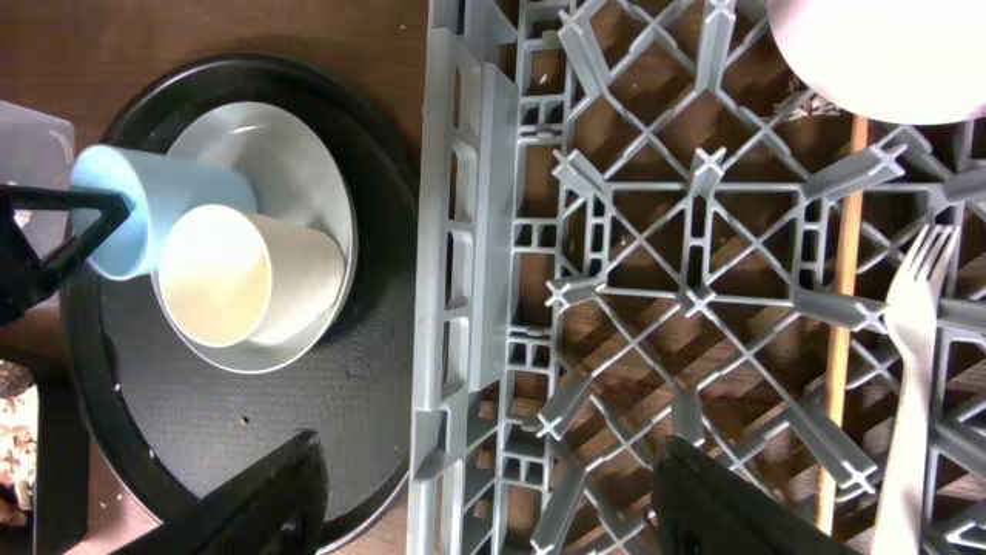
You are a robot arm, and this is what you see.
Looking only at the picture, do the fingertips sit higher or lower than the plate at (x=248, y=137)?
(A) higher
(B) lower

B

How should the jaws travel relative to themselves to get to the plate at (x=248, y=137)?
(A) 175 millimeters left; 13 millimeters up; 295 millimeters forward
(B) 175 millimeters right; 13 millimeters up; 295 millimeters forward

A

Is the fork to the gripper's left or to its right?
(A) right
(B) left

A

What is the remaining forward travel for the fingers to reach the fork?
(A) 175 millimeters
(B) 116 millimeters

B

